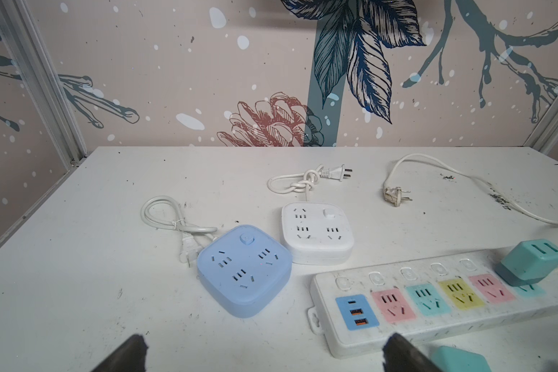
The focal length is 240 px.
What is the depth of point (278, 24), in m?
0.49
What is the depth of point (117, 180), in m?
0.46
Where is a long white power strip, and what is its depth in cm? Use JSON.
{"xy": [434, 298], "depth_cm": 26.3}
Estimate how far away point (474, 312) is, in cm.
25.2
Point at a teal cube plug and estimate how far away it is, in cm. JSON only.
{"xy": [465, 367], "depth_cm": 21.7}
